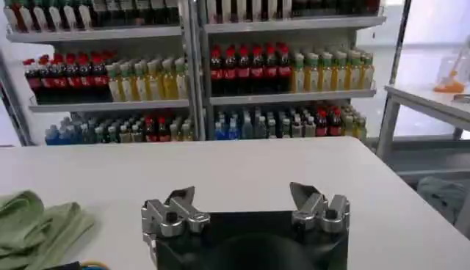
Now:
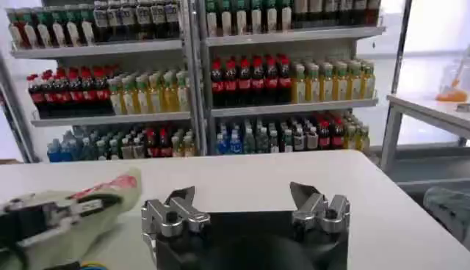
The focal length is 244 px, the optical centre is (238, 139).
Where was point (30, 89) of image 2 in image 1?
[27, 74]
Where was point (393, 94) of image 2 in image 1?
[391, 85]
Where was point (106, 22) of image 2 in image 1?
[104, 6]
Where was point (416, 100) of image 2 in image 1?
[414, 91]
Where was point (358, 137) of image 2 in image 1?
[355, 128]
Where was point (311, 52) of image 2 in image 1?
[311, 41]
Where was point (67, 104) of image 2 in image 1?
[64, 90]
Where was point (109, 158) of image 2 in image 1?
[106, 143]
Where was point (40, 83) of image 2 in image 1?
[37, 68]
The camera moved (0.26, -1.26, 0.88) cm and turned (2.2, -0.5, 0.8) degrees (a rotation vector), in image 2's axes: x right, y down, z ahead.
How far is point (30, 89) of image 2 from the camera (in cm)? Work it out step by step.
In image 1: (27, 74)
Lens distortion: small
Corrected for the turn = (27, 74) rotated by (-2.2, 0.5, -0.8) degrees = (32, 87)
Shift in x = 32 - 30 = 2 px, too small to triangulate
Depth by eye ~ 127.2 cm
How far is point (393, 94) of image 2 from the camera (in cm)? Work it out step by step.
In image 1: (391, 85)
Lens distortion: small
Corrected for the turn = (391, 85) rotated by (-2.2, 0.5, -0.8) degrees = (392, 92)
Shift in y = 92 - 94 = -2 px, too small to triangulate
Depth by eye ~ 113.7 cm
